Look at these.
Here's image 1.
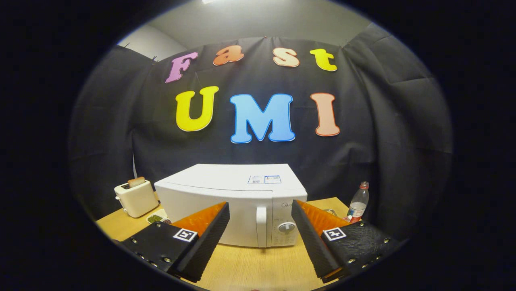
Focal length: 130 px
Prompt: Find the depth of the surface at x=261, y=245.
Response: 26.6 cm.

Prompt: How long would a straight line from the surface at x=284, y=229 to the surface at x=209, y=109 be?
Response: 74.9 cm.

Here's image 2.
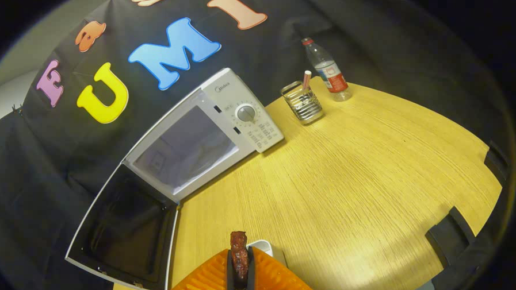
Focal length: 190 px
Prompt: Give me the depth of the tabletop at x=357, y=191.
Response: 24.1 cm.

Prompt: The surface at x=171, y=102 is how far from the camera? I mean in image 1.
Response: 69.2 cm.

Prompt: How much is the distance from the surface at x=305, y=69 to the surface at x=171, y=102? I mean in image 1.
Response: 92.6 cm.

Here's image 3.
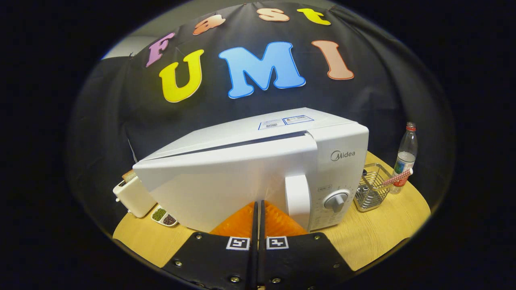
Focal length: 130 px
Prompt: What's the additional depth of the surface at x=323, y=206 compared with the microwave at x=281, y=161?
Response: 4.0 cm.

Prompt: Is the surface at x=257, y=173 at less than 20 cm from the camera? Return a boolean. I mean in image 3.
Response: True

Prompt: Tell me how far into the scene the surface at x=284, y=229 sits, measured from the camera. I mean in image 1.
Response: 25.0 cm.

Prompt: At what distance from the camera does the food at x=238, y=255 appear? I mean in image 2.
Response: 10.2 cm.

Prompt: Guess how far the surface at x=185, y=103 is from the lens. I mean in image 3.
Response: 54.1 cm.

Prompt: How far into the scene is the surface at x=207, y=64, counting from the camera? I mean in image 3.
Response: 46.6 cm.

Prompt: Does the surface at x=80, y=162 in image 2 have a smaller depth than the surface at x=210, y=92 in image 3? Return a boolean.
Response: False

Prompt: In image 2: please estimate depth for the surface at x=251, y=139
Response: 43.1 cm.

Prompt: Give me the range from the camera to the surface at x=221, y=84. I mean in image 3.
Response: 50.6 cm.

